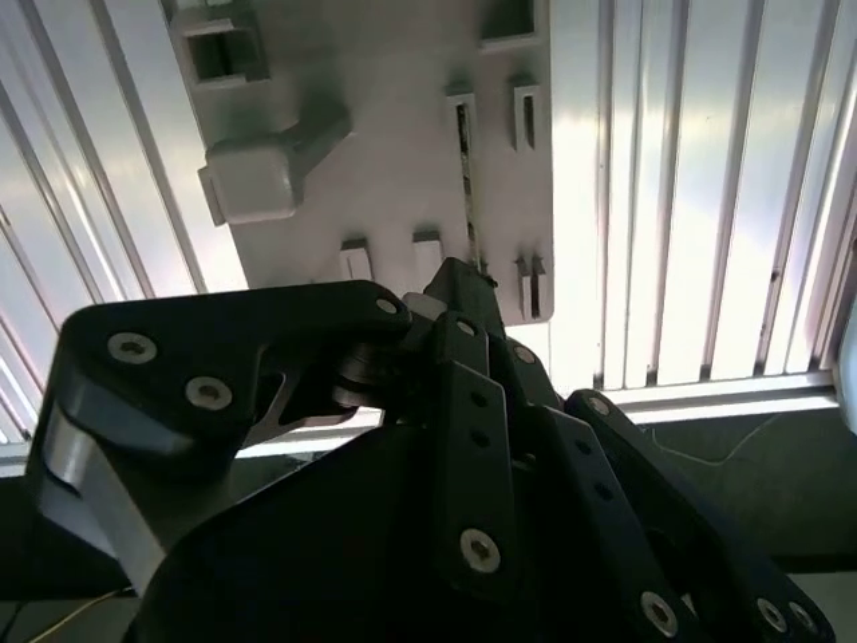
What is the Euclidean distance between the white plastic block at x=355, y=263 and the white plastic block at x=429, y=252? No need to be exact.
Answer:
5 cm.
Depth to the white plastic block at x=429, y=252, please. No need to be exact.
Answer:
34 cm.
